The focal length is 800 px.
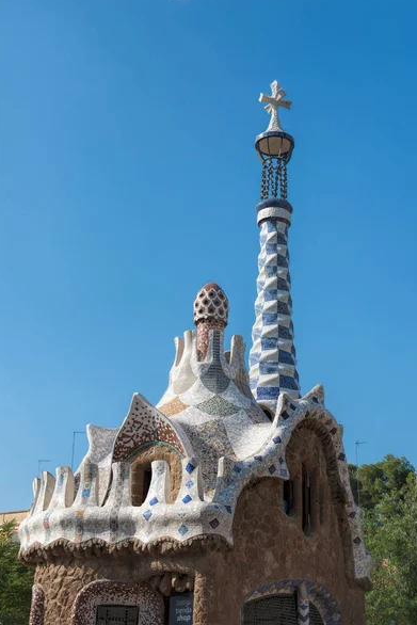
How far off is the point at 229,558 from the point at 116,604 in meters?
1.54

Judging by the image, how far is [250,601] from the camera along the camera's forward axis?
10.0m

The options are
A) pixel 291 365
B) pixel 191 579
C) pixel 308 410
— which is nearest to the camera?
pixel 191 579

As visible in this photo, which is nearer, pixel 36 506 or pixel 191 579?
pixel 191 579

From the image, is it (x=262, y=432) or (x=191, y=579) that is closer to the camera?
(x=191, y=579)

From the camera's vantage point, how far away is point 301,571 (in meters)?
10.6

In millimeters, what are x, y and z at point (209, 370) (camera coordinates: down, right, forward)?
(881, 16, 12100)

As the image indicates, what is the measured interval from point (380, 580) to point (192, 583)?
31.3ft

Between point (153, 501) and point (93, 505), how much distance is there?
91cm

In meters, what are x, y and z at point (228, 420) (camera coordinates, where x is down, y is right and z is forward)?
(1.54, 0.29, 11.38)

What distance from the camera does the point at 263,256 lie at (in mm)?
16266

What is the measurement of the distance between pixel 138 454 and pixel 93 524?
1.19 metres

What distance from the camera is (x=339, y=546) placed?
38.7ft

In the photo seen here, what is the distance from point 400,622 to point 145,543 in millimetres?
9428

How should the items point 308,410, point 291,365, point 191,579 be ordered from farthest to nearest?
1. point 291,365
2. point 308,410
3. point 191,579

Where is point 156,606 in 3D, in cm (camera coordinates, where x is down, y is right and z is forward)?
(356, -63, 969)

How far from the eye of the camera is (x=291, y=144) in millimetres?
17394

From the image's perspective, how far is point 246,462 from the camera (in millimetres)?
10075

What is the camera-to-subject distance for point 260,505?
1029cm

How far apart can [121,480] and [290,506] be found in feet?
8.04

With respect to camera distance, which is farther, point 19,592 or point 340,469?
point 19,592

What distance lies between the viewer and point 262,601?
1028 cm

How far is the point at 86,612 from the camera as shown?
9.83 m
